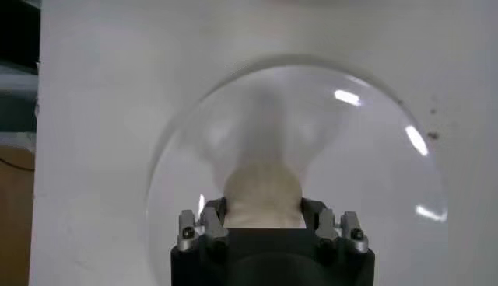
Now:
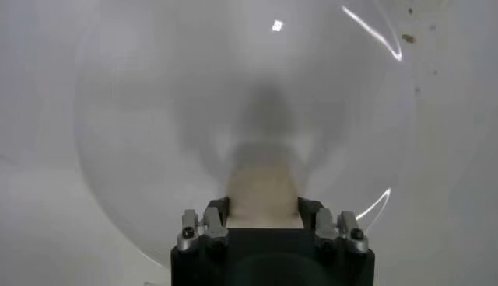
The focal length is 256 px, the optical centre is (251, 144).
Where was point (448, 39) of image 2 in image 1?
[468, 134]
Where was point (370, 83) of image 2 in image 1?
[403, 181]
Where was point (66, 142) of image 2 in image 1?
[137, 244]
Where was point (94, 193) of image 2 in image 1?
out of view
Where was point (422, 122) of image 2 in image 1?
[450, 210]
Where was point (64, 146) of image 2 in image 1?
[135, 248]
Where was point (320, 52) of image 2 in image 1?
[357, 155]
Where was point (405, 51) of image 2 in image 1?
[431, 148]
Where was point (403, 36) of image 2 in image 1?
[428, 135]
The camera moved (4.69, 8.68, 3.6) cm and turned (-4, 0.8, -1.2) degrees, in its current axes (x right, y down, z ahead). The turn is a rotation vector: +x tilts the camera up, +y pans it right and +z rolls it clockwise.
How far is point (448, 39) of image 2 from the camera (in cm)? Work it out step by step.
In image 1: (468, 134)
Lens distortion: small
Corrected for the turn = (468, 134) rotated by (4, -0.8, 1.2) degrees = (463, 121)
Disparity in y = 121 − 39 = 82 px
Pixels from centre = 121 − 144 = -23 px
Depth = (focal length × move down − pixels from centre × move ahead) ÷ disparity = (256 × 8.68 − (-23) × 3.6) ÷ 82 = (2222.08 − (-82.8)) ÷ 82 = 2304.88 ÷ 82 = 28.1 cm
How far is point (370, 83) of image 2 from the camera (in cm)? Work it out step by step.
In image 1: (403, 181)
Lens distortion: small
Corrected for the turn = (403, 181) rotated by (4, -0.8, 1.2) degrees = (396, 166)
Disparity in y = 166 − 83 = 83 px
Pixels from centre = 166 − 144 = 22 px
Depth = (focal length × move down − pixels from centre × move ahead) ÷ disparity = (256 × 8.68 − 22 × 3.6) ÷ 83 = (2222.08 − 79.2) ÷ 83 = 2142.88 ÷ 83 = 25.8 cm
